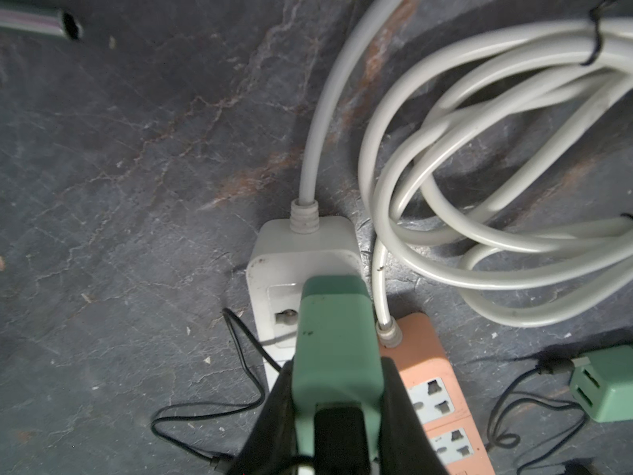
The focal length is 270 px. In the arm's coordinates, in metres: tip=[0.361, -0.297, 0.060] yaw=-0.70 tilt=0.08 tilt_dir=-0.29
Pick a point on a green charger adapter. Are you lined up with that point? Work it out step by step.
Green charger adapter: at (336, 329)
Going straight down, the gripper lands at: (329, 281)
Error right in the image: about 0.000 m
Error up in the image: about 0.020 m, after correcting for the viewing angle (in raw pixels, the point is below the landing spot)
Image right, in the arm's axes = (cos(yaw), sin(yaw)) = (cos(-0.70), sin(-0.70)) = (0.765, -0.644)
Image up, in the arm's axes = (-sin(yaw), cos(yaw)) = (0.644, 0.765)
Move = error right * image right + error up * image up = 0.000 * (0.765, -0.644) + 0.020 * (0.644, 0.765) = (0.013, 0.015) m
New position = tip + move = (0.361, -0.297) + (0.013, 0.015) = (0.374, -0.282) m
Distance to move = sqrt(0.013^2 + 0.015^2) = 0.01985 m
Lined up (within 0.02 m)? 0.01985 < 0.02, so yes
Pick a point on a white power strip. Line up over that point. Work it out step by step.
White power strip: at (282, 263)
Going straight down, the gripper lands at: (329, 281)
Error right in the image: about -0.019 m
Error up in the image: about 0.031 m
Image right, in the arm's axes = (cos(yaw), sin(yaw)) = (cos(-0.70), sin(-0.70)) = (0.765, -0.644)
Image up, in the arm's axes = (-sin(yaw), cos(yaw)) = (0.644, 0.765)
Move = error right * image right + error up * image up = -0.019 * (0.765, -0.644) + 0.031 * (0.644, 0.765) = (0.005, 0.036) m
New position = tip + move = (0.361, -0.297) + (0.005, 0.036) = (0.366, -0.261) m
Distance to move = sqrt(0.005^2 + 0.036^2) = 0.036 m
Lined up before the move (within 0.02 m)? 0.036 >= 0.02, so no
